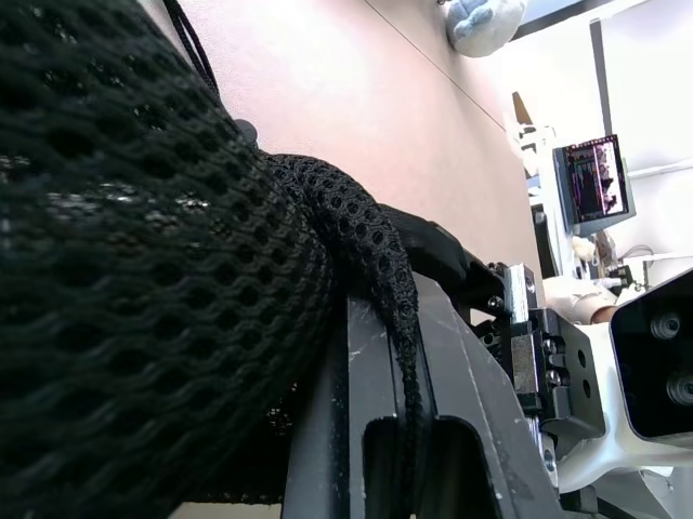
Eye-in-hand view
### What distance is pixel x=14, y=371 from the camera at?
Around 4.4 cm

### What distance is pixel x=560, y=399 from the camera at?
Around 12.0 cm

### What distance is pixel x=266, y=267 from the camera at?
Around 6.2 cm

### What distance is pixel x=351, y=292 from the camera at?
Around 7.5 cm

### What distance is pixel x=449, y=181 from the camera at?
Around 35.3 cm

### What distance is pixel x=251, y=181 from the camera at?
Around 6.2 cm

